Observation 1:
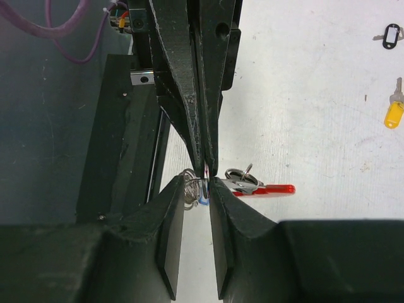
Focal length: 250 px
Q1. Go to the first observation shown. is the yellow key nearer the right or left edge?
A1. right

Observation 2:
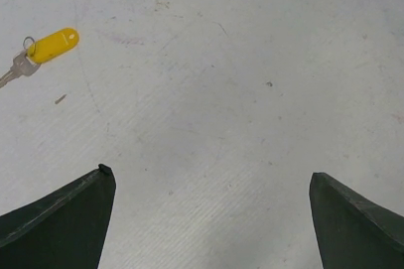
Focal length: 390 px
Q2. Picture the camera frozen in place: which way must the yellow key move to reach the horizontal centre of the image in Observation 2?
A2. right

